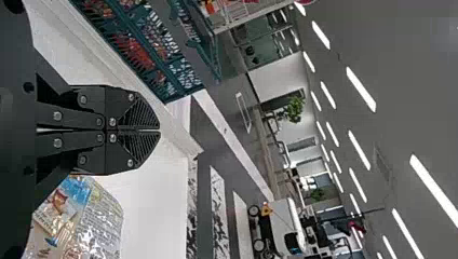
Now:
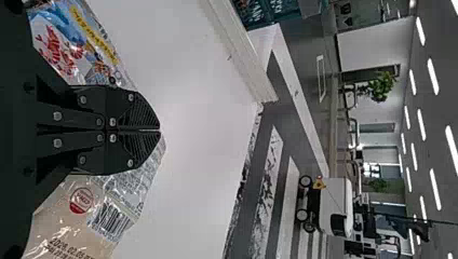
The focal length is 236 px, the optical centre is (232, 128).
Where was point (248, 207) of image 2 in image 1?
[205, 255]
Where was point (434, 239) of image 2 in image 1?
[370, 227]
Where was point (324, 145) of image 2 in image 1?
[262, 171]
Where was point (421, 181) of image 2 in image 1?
[347, 181]
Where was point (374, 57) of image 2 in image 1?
[282, 86]
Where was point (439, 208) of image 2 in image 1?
[365, 201]
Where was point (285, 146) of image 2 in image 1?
[227, 182]
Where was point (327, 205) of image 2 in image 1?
[279, 228]
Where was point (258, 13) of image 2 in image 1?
[172, 90]
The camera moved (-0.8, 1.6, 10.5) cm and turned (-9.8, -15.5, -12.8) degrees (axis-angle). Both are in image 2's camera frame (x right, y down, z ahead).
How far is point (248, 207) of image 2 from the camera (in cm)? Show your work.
Match in image 1: (205, 255)
Lens distortion: small
Without the rotation = (205, 255) rotated by (9.8, 15.5, 12.8) degrees = (247, 205)
Disparity in y = 205 - 207 = -2 px, too small to triangulate
Depth ~ 209.0 cm
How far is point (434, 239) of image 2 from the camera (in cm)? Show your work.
Match in image 1: (370, 227)
Lens distortion: small
Without the rotation = (370, 227) rotated by (9.8, 15.5, 12.8) degrees = (431, 236)
Disparity in x = 431 - 434 = -3 px, too small to triangulate
Depth ~ 716.7 cm
